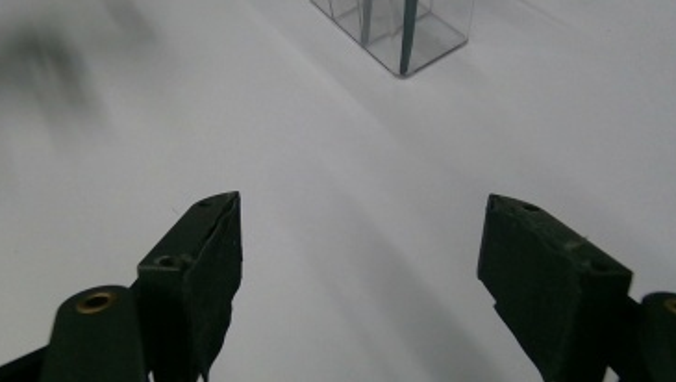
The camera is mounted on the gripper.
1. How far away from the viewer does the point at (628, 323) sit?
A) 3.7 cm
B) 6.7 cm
B) 6.7 cm
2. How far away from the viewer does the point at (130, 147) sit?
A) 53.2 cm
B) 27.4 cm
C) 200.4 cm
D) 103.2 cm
B) 27.4 cm
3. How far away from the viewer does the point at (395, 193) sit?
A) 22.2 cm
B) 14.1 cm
A) 22.2 cm
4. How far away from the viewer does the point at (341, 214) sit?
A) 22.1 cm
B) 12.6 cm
A) 22.1 cm
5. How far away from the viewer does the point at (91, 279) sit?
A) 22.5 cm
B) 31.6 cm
A) 22.5 cm
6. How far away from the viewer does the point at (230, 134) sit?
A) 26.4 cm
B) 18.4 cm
A) 26.4 cm
